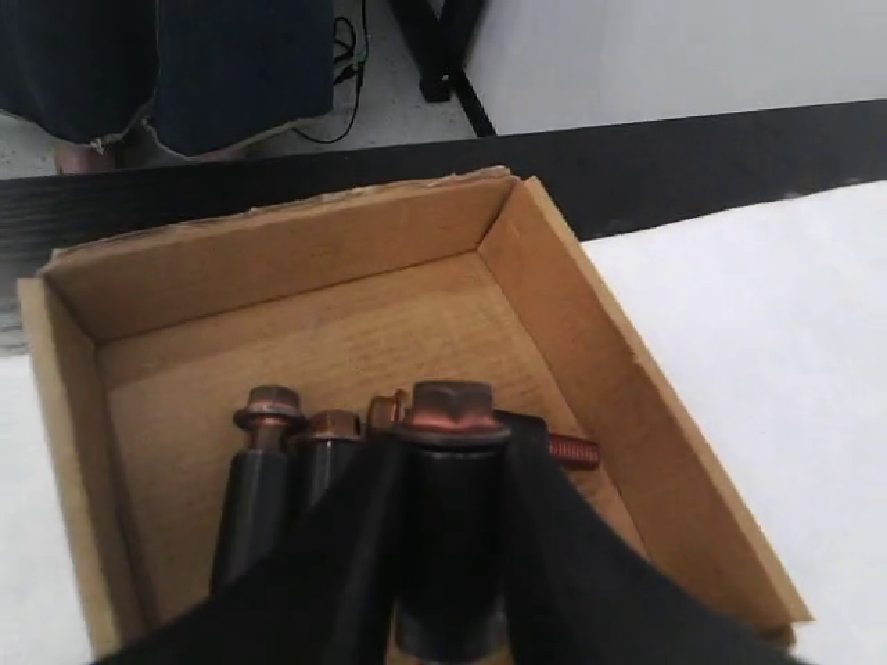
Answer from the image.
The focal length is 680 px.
**Question:** Width of the bolt near column 272, row 416 please. A rough figure will do. Write numbers in words.
**Answer:** Seventeen millimetres.

**Question:** Next: the box near column 349, row 297 or the bolt near column 272, row 416, which is closer to the camera?
**Answer:** The bolt.

**Question:** Please compute the straight-line distance between the box near column 349, row 297 and the bolt near column 272, row 416. A rough figure will do. Write numbers in words.
**Answer:** Fifty-nine millimetres.

